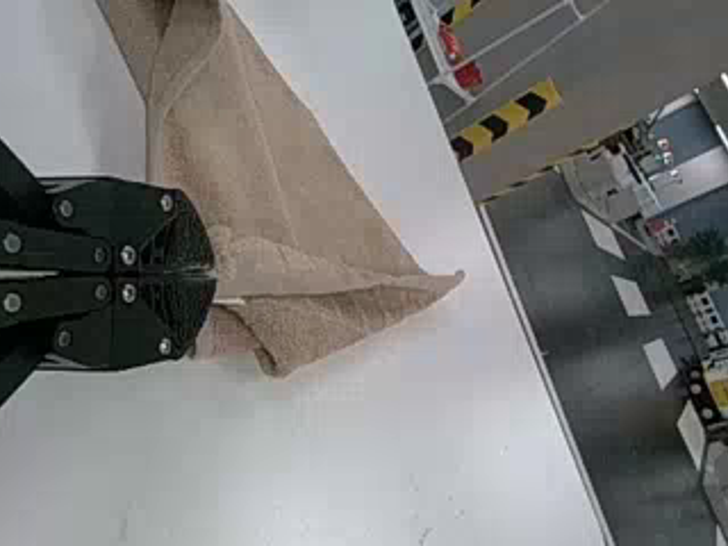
[request] How far does the towel @ x=267, y=192 sit from pixel x=608, y=519?
[reply] Roughly 3.27 m
[request] Looking at this photo, what's the depth of the towel @ x=267, y=192?
[reply] Roughly 0.34 m
[request] Please identify which of pixel x=456, y=205 and pixel x=604, y=351 is nearest the camera.
[reply] Pixel x=456, y=205
[request] How far away does pixel x=615, y=240 sit from the point where this was shot?
[reply] Roughly 7.78 m
